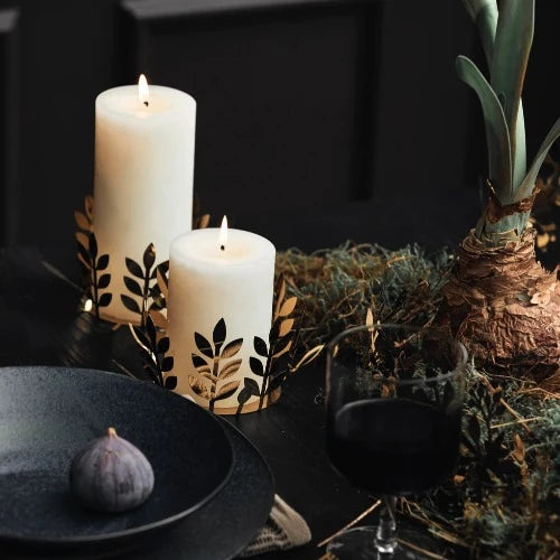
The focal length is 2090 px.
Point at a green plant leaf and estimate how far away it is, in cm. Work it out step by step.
Pixel: (492, 128)
Endpoints: (465, 56), (510, 201)
Size in the image = √((510 - 465)² + (201 - 56)²) = 152 px
Physical size ≈ 9.5 cm
Distance from the camera = focal length × physical size / size in the image = 2090 × 9.5 / 152 = 130.6 cm
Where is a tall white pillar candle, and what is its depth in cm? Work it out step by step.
Pixel: (140, 177)
Endpoints: (124, 320), (151, 85)
Size in the image = √((151 - 124)² + (320 - 85)²) = 237 px
Physical size ≈ 16.2 cm
Distance from the camera = focal length × physical size / size in the image = 2090 × 16.2 / 237 = 142.9 cm
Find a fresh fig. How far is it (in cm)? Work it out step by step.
Pixel: (111, 474)
Endpoints: (71, 466), (152, 484)
Size in the image = √((152 - 71)² + (484 - 466)²) = 83 px
Physical size ≈ 4.6 cm
Distance from the camera = focal length × physical size / size in the image = 2090 × 4.6 / 83 = 115.8 cm
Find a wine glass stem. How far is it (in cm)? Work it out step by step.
Pixel: (386, 528)
Endpoints: (384, 557), (390, 496)
Size in the image = √((390 - 384)² + (557 - 496)²) = 61 px
Physical size ≈ 3.4 cm
Distance from the camera = focal length × physical size / size in the image = 2090 × 3.4 / 61 = 116.5 cm
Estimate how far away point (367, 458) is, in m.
1.132
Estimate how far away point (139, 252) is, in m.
1.446
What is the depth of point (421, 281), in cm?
144.0
